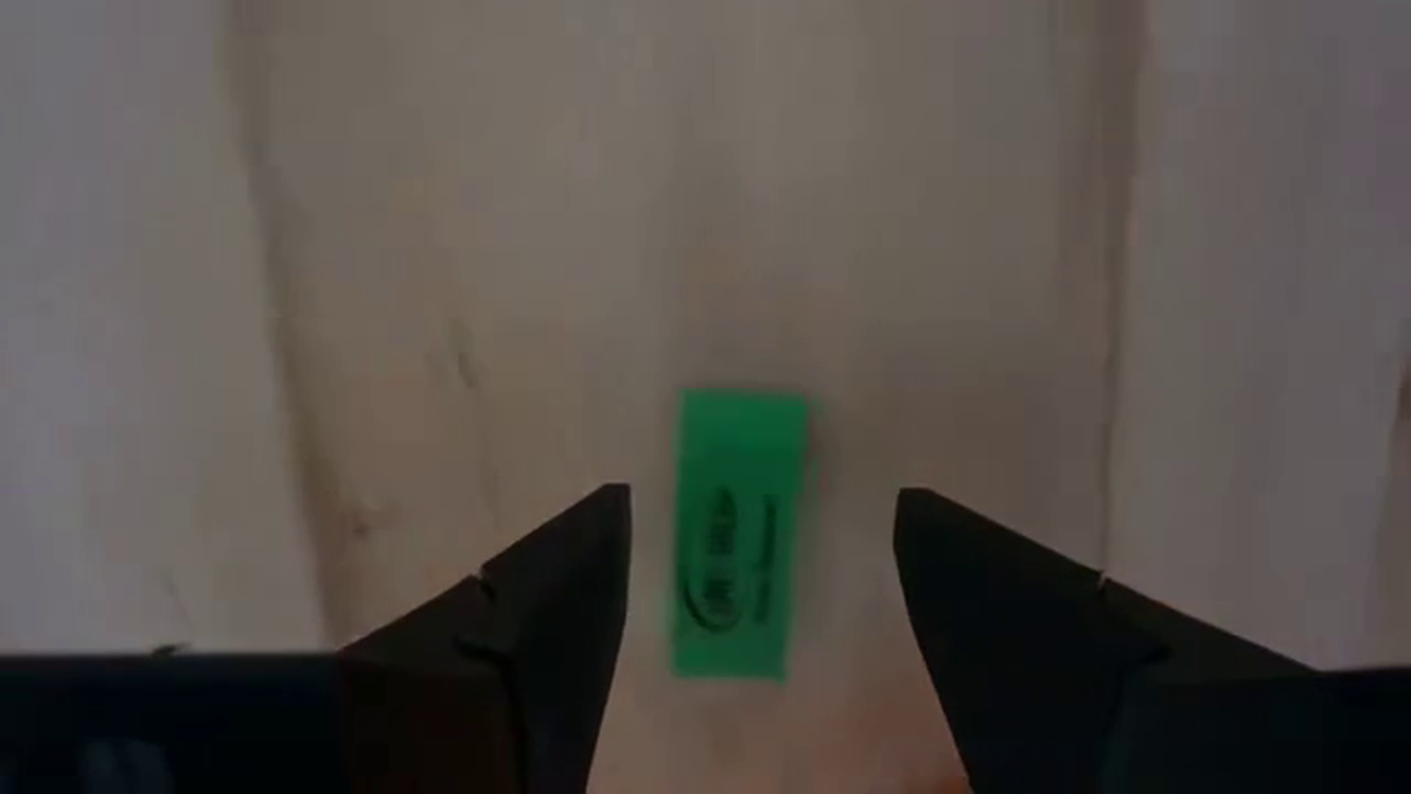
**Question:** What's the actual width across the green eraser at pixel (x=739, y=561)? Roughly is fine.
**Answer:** It's about 2 centimetres across.

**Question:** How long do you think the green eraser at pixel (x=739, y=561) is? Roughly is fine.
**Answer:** Somewhere around 5 centimetres.

